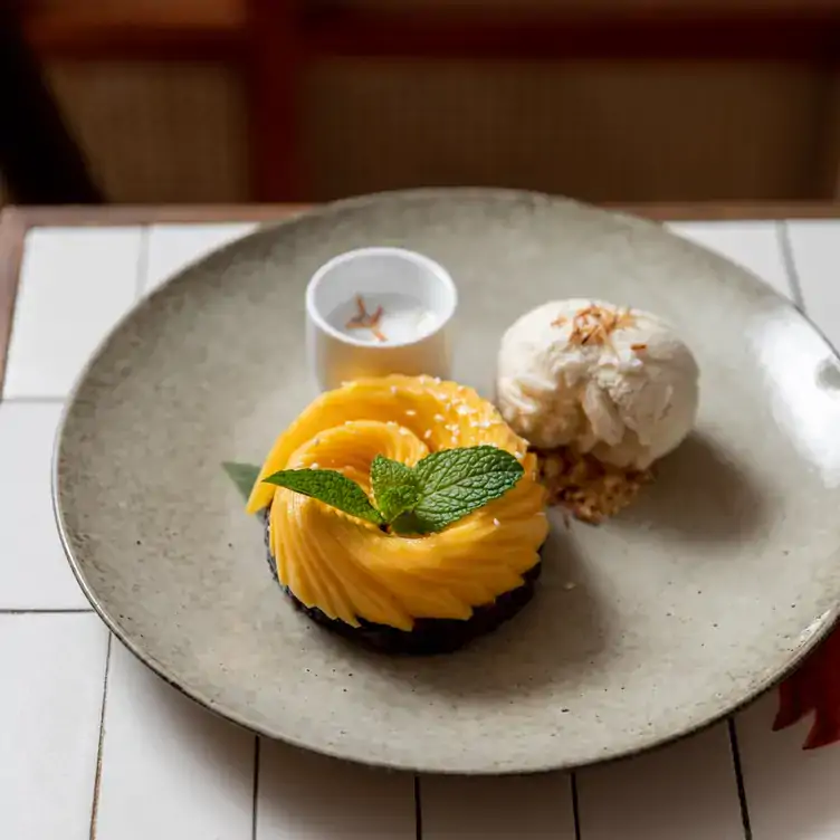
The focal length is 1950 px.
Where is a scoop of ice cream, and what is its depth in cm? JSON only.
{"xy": [597, 382], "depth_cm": 65.0}
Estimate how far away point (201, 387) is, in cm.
69.1
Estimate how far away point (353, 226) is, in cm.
74.4
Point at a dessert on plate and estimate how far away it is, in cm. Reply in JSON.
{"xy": [402, 514], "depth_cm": 60.4}
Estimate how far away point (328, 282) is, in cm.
68.9
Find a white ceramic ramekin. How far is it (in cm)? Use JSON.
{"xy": [390, 322], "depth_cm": 69.0}
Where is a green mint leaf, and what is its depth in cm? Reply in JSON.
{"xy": [328, 490], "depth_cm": 59.5}
